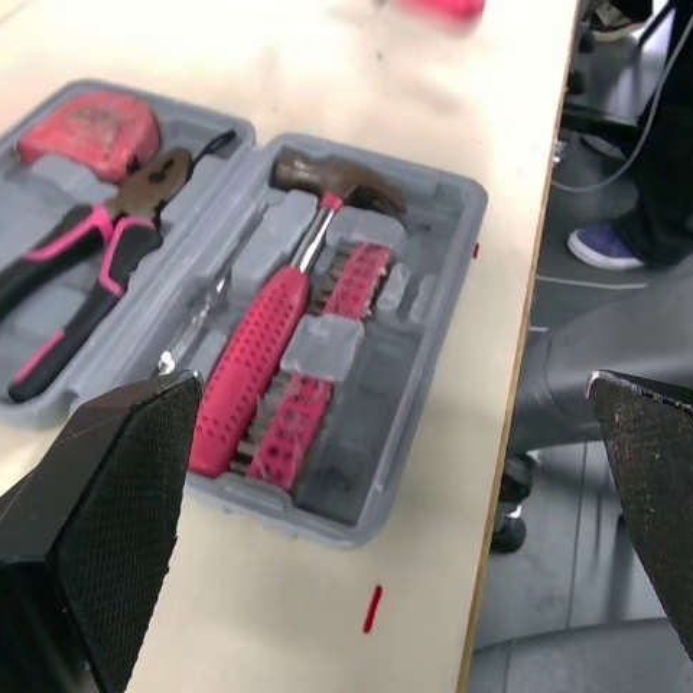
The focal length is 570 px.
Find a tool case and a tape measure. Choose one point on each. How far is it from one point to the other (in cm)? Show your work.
Tool case: at (459, 217), depth ≈ 29.3 cm
Tape measure: at (93, 127), depth ≈ 29.9 cm
Difference across the image ≈ 19.9 cm
Depth difference = 29.9 − 29.3 = 0.6 cm
Straight-line distance = √(difference across the image² + depth difference²) = √(19.9² + 0.6²) = 19.9 cm
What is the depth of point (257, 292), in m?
0.254
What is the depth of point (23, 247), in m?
0.258
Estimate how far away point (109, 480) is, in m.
0.065
